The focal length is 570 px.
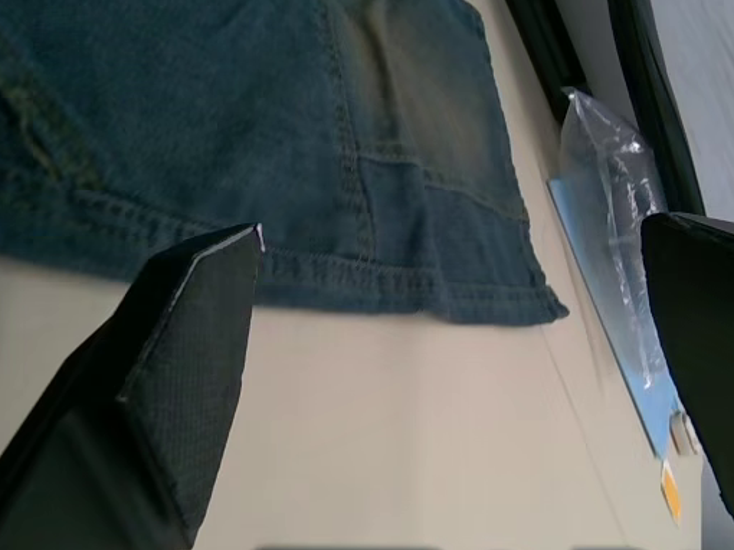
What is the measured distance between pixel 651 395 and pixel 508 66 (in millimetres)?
358

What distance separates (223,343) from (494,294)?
0.284m

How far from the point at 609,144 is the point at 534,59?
0.170 metres

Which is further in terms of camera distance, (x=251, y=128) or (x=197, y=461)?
(x=251, y=128)

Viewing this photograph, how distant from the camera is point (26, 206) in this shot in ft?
0.456

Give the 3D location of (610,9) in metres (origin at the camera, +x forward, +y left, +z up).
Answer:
(0.577, -0.262, 0.285)

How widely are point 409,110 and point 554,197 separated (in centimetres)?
25.8

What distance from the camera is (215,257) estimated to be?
82 mm

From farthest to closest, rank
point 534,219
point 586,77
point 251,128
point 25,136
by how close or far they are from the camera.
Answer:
1. point 586,77
2. point 534,219
3. point 251,128
4. point 25,136

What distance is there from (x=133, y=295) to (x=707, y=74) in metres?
0.812

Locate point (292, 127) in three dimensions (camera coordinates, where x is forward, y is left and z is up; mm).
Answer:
(235, 31, 61)

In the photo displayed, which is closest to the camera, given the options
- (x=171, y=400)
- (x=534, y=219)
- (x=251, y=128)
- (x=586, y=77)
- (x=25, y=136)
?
(x=171, y=400)

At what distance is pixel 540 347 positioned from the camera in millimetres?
393

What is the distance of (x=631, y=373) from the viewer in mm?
521

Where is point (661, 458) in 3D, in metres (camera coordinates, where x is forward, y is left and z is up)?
(0.520, -0.279, -0.174)

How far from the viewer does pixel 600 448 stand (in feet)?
1.386

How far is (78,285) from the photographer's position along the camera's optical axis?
150 mm

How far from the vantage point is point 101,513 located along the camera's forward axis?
63mm

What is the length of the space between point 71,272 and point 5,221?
0.020 meters

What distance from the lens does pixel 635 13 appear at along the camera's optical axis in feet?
1.856

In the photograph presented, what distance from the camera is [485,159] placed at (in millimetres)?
424

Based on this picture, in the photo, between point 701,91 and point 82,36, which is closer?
point 82,36

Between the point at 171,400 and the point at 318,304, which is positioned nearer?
the point at 171,400
